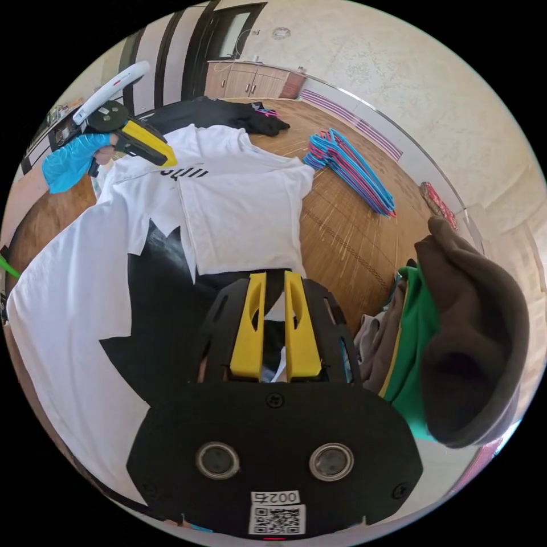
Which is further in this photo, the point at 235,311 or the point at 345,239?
the point at 345,239

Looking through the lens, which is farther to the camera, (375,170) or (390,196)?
(375,170)

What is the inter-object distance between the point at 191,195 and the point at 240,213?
3.75 inches

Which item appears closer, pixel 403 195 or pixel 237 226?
pixel 237 226

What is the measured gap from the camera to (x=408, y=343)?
0.137m

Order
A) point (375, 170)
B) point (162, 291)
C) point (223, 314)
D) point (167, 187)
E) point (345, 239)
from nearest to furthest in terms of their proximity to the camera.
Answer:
point (223, 314) < point (162, 291) < point (167, 187) < point (345, 239) < point (375, 170)

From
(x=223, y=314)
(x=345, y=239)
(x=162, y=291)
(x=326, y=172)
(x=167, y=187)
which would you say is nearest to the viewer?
(x=223, y=314)

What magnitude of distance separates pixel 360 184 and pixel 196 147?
455 millimetres

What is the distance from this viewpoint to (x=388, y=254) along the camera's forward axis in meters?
0.374

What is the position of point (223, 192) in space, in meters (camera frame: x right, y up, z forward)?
(-0.093, 0.150, 0.253)

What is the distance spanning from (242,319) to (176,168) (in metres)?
0.346

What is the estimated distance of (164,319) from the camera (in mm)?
161

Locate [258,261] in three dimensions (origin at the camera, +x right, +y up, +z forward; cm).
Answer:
(-2.3, 2.2, 22.3)

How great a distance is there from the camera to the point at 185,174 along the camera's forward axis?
0.247 metres

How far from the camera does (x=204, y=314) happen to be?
182mm

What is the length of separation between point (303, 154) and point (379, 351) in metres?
0.556

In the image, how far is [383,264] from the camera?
0.350 m

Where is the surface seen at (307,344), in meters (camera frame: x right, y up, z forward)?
(0.015, -0.031, 0.069)

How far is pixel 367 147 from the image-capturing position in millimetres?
871

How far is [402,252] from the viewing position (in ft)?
1.366

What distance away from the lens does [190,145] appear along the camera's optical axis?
27.6 centimetres

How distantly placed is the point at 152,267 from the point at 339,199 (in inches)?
17.34

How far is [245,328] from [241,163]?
366mm
